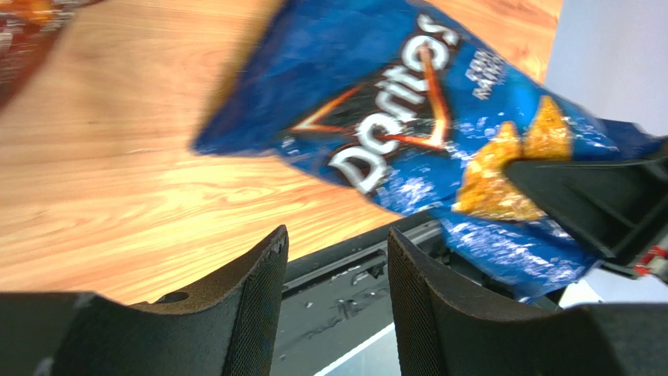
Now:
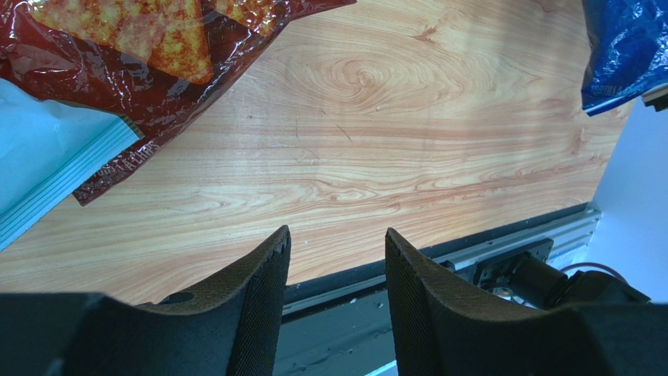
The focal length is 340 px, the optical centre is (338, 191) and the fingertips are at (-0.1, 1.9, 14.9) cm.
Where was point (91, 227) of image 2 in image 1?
out of view
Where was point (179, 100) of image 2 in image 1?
out of view
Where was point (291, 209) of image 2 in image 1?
[173, 217]
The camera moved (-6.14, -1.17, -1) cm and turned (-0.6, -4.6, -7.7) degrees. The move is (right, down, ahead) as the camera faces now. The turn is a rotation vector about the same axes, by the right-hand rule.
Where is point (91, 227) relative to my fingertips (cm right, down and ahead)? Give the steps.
Same point in image 1: out of view, so can't triangulate
Depth by eye ~ 18.2 cm
Right of the camera ~ -13.4 cm
Down from the camera ~ 2.0 cm
From the fingertips = (right, down, depth) - fingertips = (-13.4, 2.0, 18.2) - (-0.1, 1.9, 14.9) = (-13.3, 0.1, 3.3) cm
Between the fingers? no
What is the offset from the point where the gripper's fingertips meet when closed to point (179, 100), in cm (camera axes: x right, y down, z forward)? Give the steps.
Same point in image 1: out of view, so can't triangulate
Depth by eye ~ 14.3 cm
Right of the camera = (x - centre x) * depth / focal length = (179 - 338) * 14.3 / 340 = -6.7 cm
Down from the camera = (y - centre y) * depth / focal length = (100 - 191) * 14.3 / 340 = -3.8 cm
From the fingertips = (right, down, depth) - fingertips = (-6.7, -3.8, 14.3) - (-0.1, 1.9, 14.9) = (-6.6, -5.7, -0.6) cm
Between the fingers? no
